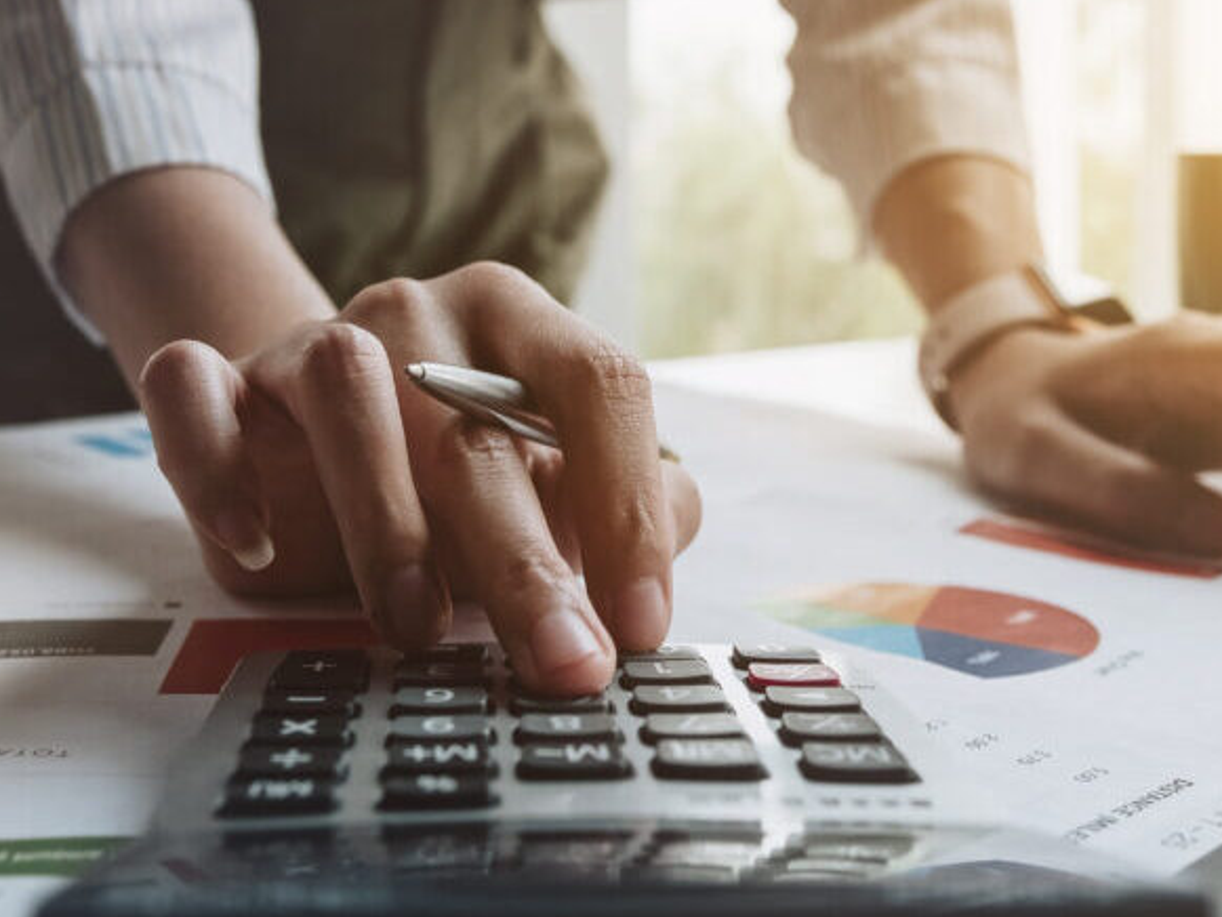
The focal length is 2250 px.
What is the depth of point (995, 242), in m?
0.686
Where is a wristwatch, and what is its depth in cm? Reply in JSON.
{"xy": [1006, 316], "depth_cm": 64.9}
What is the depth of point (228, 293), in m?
0.513
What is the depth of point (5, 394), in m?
0.798
